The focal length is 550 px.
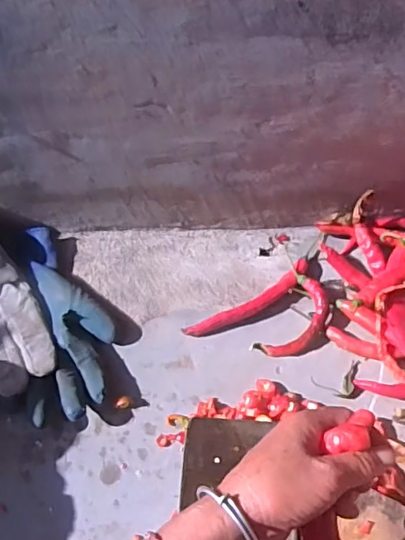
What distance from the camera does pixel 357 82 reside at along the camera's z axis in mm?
477

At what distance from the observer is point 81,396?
0.51 meters

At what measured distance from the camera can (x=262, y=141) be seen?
0.52 metres

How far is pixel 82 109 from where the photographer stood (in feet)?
1.60

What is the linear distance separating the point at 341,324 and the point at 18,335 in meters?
0.33

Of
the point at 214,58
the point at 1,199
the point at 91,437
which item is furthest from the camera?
the point at 1,199

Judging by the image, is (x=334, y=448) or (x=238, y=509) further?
(x=334, y=448)

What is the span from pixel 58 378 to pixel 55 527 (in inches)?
5.47

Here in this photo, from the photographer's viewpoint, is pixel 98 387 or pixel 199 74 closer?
pixel 199 74

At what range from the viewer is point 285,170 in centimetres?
55.2

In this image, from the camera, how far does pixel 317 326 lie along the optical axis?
1.827 feet

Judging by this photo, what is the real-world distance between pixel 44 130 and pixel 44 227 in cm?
12.6

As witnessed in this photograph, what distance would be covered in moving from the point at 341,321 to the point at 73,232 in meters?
0.31

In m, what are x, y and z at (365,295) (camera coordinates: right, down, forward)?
(0.157, 0.029, 0.543)

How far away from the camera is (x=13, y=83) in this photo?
46.6 centimetres

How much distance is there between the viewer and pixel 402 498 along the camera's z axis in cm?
48.1

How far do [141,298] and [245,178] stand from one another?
161 millimetres

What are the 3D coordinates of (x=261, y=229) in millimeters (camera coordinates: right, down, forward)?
(64, -40, 632)

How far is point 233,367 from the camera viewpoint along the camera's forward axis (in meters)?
0.55

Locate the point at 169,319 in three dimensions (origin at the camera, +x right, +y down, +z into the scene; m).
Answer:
(-0.036, 0.056, 0.580)

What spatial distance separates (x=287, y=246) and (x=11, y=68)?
1.051ft

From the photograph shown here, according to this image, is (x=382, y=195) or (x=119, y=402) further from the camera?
(x=382, y=195)

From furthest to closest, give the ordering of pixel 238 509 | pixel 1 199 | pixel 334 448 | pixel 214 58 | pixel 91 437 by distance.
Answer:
pixel 1 199
pixel 91 437
pixel 214 58
pixel 334 448
pixel 238 509
